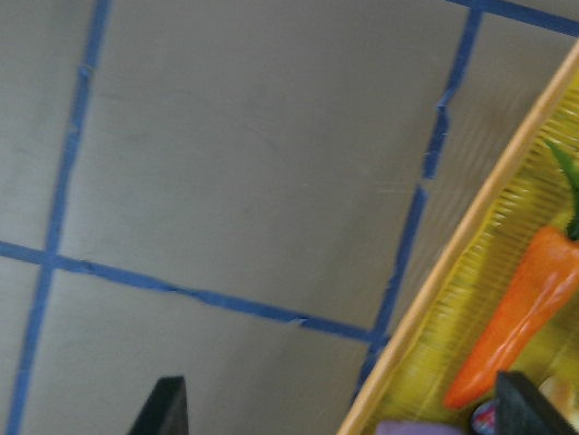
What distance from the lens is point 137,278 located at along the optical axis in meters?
0.355

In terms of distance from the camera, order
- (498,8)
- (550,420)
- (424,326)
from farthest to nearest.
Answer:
(424,326) > (498,8) > (550,420)

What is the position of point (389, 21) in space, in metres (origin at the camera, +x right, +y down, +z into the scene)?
(0.065, -0.128, 0.324)

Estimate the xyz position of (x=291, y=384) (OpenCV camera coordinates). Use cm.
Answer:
(0.1, 12.0, 36.8)

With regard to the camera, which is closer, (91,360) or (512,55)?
(512,55)

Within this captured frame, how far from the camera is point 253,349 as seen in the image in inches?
14.32

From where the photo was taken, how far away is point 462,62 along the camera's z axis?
1.075 feet

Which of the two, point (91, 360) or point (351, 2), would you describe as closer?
point (351, 2)

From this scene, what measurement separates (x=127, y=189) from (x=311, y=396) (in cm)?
19.6

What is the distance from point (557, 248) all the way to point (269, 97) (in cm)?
20.9

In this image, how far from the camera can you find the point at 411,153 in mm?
339

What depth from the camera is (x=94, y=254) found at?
35.3 centimetres

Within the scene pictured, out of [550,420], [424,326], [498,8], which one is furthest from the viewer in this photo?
[424,326]

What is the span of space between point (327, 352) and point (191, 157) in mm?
167

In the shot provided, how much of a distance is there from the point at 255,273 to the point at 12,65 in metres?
0.211

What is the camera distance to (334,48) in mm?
327

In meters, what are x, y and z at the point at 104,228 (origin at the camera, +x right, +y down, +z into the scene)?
(-0.127, 0.008, 0.349)

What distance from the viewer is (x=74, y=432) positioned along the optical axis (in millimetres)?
376

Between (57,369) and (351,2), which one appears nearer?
(351,2)

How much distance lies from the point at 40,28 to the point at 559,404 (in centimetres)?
43.0

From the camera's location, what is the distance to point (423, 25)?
0.324m

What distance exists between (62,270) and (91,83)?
0.424ft

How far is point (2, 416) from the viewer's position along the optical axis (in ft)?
1.228
